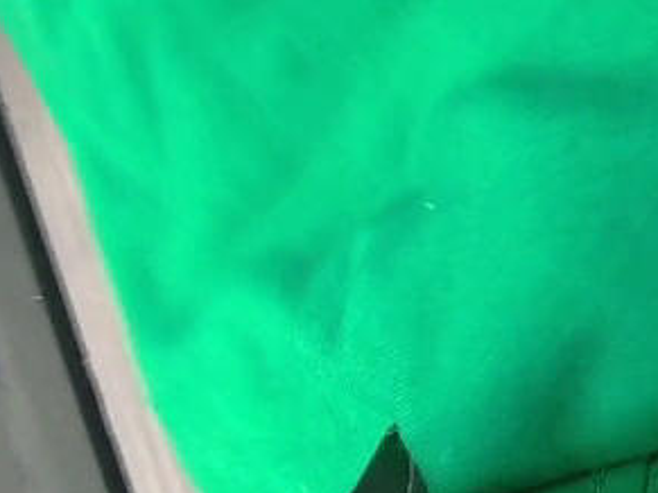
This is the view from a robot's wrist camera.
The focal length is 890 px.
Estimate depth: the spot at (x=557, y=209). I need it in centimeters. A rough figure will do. 11 cm
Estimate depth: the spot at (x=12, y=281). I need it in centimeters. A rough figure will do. 38 cm
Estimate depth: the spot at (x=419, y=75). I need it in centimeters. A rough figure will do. 17 cm
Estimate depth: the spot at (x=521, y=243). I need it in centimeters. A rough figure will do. 11 cm
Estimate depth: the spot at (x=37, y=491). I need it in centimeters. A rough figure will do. 38 cm
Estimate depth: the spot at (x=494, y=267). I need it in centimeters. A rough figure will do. 11 cm
